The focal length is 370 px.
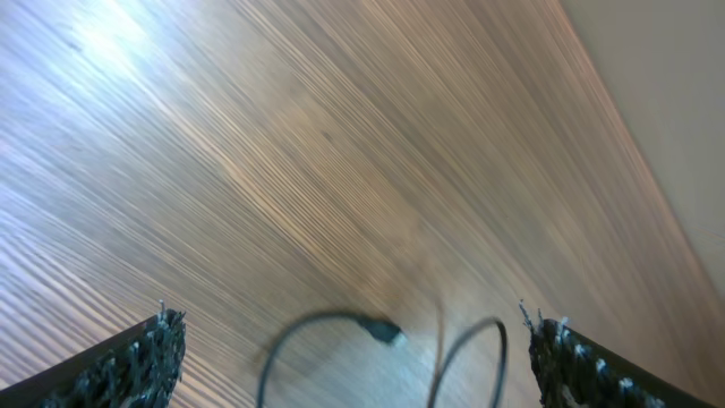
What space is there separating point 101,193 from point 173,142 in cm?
6.2

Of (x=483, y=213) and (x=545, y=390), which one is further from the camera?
(x=483, y=213)

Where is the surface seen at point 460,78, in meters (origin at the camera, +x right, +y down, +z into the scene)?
(0.096, -0.125, 0.363)

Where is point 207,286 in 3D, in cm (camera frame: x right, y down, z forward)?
(-12.6, 6.6, 29.6)

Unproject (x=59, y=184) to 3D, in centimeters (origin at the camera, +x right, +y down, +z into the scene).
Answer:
(-21.2, -1.5, 25.3)

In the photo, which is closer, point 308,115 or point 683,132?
point 308,115

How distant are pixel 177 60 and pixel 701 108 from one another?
1.665ft

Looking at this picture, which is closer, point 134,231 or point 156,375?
point 156,375

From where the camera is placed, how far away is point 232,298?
304mm

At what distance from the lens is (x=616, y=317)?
19.21 inches

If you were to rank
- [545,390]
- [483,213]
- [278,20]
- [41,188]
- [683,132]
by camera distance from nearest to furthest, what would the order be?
1. [545,390]
2. [41,188]
3. [278,20]
4. [483,213]
5. [683,132]

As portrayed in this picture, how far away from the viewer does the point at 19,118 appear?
24.2 centimetres

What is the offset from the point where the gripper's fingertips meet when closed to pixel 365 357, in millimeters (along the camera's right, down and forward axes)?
(3, 114, 260)

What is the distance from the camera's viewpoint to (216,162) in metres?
0.289

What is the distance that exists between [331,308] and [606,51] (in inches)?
16.09

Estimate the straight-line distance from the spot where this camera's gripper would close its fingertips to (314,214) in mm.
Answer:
232

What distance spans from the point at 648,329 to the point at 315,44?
22.92 inches

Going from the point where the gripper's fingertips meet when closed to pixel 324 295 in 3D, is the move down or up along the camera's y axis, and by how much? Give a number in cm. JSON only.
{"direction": "down", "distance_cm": 4.8}

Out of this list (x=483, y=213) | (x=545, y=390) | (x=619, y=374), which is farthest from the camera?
(x=483, y=213)

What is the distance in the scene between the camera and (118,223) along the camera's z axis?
0.882 feet

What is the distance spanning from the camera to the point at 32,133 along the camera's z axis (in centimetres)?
24.5

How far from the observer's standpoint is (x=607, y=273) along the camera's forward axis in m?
0.472

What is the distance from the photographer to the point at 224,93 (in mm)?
287

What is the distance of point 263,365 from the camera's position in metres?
0.319

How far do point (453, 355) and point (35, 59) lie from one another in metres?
0.435

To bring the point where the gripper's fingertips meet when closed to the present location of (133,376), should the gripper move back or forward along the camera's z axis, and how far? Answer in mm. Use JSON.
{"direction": "back", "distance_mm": 19}

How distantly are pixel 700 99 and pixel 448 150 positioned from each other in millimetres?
270
